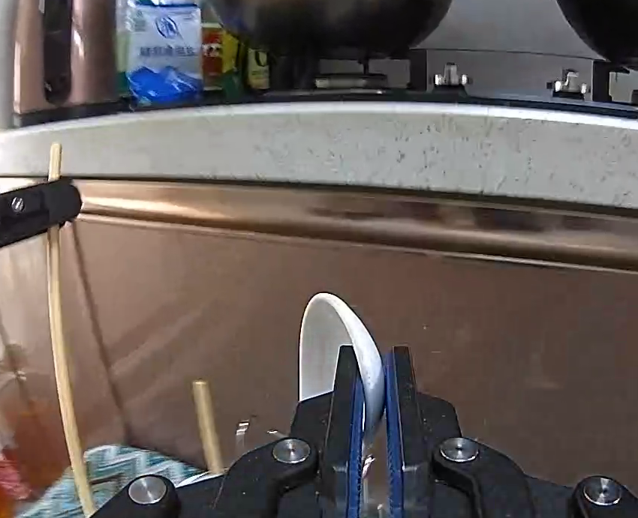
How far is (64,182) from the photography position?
17.9cm

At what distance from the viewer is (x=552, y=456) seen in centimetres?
27.8

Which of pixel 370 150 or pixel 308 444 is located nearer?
pixel 308 444

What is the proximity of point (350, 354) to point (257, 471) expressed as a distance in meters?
0.047

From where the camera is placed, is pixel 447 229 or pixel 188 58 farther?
pixel 188 58

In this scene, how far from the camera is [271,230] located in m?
0.299

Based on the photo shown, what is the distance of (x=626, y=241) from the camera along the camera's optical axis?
0.211 metres

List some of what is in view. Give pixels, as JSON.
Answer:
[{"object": "white ceramic spoon", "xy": [333, 352]}]

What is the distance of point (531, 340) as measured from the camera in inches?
10.05

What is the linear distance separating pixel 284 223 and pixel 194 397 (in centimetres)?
20.5

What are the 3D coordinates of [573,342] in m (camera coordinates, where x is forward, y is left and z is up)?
(0.245, -0.151, -0.052)

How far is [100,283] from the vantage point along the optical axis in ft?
1.312

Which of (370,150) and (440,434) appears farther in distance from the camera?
(370,150)

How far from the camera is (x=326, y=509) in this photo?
0.072 m

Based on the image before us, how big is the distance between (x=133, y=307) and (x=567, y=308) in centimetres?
34.3

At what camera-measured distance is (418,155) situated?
0.238 metres

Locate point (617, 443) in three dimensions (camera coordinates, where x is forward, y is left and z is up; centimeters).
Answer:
(25.4, -20.2, -13.2)

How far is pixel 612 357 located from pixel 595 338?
0.77 inches
